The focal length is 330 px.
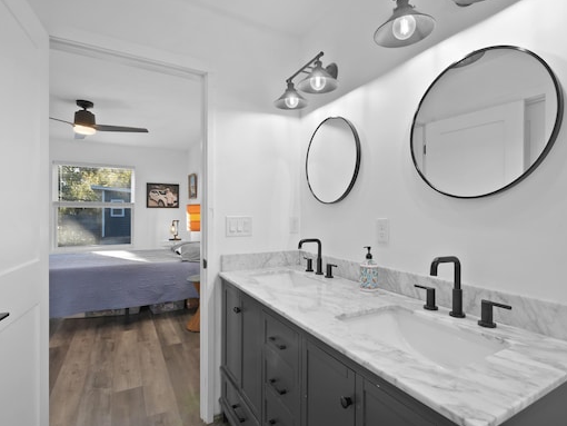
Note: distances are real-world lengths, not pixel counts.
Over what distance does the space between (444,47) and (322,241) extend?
119 cm

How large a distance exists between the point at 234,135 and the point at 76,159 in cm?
472

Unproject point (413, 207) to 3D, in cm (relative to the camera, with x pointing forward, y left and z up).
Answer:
(144, -58, 2)

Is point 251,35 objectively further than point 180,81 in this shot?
No

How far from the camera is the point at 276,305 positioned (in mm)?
1290

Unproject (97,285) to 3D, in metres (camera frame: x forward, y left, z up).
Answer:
(3.58, 2.00, -0.79)

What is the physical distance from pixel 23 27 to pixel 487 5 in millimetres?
1755

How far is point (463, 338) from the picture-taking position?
3.36 ft

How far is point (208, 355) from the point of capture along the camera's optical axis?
200 cm

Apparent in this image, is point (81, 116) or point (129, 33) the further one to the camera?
point (81, 116)

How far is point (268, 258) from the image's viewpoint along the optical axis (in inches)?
85.2

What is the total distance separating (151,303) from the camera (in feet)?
12.2

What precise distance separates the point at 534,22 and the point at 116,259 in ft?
14.5

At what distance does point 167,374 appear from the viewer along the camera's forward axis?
2.57 m

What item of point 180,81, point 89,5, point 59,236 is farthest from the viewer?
point 59,236

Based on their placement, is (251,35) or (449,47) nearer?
(449,47)

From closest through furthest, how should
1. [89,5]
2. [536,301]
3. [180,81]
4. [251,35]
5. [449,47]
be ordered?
[536,301]
[449,47]
[89,5]
[251,35]
[180,81]

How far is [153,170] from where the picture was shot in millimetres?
6162

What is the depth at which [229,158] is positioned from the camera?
2090mm

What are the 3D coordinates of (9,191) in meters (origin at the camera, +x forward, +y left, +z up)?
(1.27, 1.02, 0.08)

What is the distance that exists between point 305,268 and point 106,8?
1797mm

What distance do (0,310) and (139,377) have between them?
165cm

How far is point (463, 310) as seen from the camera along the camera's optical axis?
46.0 inches
